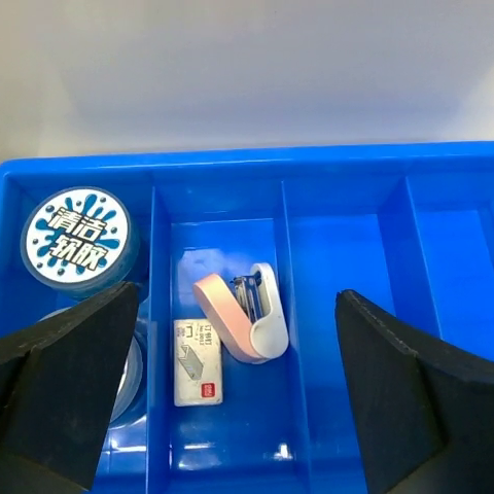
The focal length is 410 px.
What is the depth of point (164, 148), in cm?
31.8
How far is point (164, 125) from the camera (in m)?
0.29
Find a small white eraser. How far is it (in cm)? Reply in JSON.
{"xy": [199, 362], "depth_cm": 25.7}
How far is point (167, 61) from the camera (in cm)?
23.5
